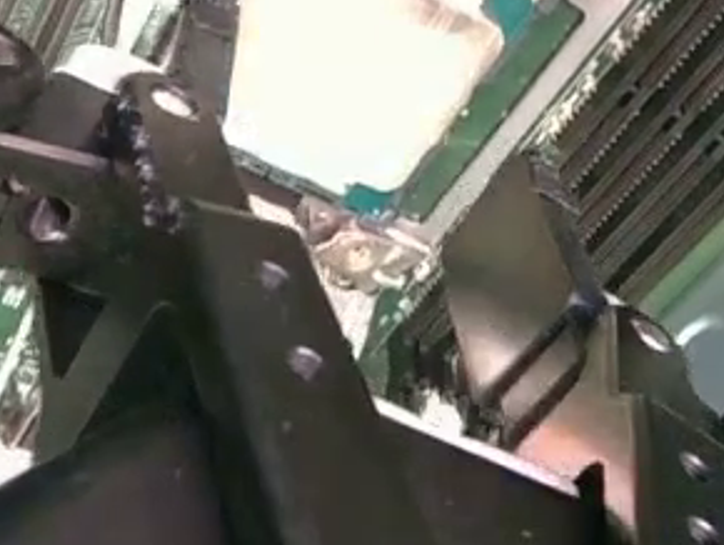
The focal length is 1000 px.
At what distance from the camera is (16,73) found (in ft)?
0.323

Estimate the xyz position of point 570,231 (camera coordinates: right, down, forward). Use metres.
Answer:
(0.028, -0.006, 0.139)

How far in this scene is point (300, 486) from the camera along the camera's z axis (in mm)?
68

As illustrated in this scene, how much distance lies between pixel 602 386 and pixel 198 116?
5.4 cm

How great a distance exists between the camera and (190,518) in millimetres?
69

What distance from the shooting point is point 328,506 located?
6.8 centimetres

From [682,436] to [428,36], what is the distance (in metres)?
0.085

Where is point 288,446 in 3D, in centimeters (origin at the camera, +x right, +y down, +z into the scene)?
(-0.5, 1.2, 7.1)

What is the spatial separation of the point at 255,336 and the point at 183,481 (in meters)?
0.013

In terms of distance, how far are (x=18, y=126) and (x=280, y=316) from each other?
1.45 inches

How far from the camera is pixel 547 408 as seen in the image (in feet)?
0.388

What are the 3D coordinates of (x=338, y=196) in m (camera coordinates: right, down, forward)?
(-0.005, -0.014, 0.186)

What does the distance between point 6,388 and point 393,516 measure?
17.4 cm

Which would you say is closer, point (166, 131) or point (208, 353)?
point (208, 353)

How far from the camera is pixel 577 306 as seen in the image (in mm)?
126

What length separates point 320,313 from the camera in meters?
0.087

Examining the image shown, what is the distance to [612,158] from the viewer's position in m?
0.187

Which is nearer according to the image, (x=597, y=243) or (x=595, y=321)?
(x=595, y=321)

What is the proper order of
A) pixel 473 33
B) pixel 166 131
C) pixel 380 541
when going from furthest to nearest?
pixel 473 33, pixel 166 131, pixel 380 541

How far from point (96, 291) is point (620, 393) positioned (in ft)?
0.185

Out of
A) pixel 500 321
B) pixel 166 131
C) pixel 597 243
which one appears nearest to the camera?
pixel 166 131

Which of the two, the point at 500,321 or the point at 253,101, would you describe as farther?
the point at 253,101

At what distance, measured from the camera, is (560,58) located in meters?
0.174
